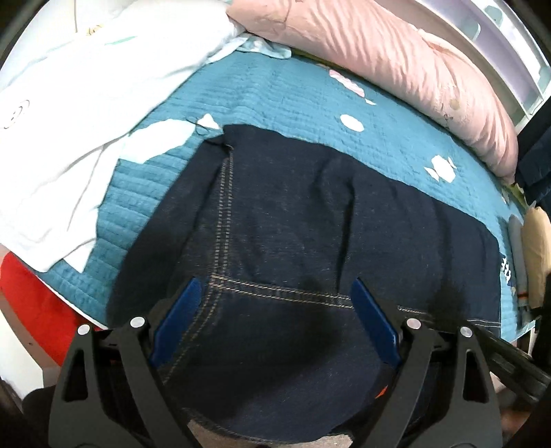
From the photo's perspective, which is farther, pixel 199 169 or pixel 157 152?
pixel 157 152

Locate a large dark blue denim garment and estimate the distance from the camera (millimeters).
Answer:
(292, 224), 168 millimeters

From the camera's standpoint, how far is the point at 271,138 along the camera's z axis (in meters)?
0.200

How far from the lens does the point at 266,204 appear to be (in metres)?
0.169

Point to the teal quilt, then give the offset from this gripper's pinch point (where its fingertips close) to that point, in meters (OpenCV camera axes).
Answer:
[276, 96], offset (0.000, -0.232, 0.158)

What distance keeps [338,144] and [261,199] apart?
6.17 inches

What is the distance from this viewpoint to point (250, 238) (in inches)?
6.03

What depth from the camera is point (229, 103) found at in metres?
0.254

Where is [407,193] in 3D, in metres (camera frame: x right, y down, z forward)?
(0.161, -0.035, 0.219)

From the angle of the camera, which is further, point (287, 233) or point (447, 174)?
point (447, 174)

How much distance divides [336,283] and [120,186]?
8.60 inches

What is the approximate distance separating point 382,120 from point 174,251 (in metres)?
0.399

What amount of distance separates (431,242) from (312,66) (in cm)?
42.8

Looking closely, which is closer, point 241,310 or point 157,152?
point 241,310

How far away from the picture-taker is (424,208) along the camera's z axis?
0.218 metres

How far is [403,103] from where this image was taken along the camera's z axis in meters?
0.407

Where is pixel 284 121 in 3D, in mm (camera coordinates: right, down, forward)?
(12, -134, 260)

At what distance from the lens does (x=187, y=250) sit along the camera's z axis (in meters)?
0.138

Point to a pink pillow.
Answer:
(396, 58)

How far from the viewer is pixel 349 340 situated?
5.10 inches
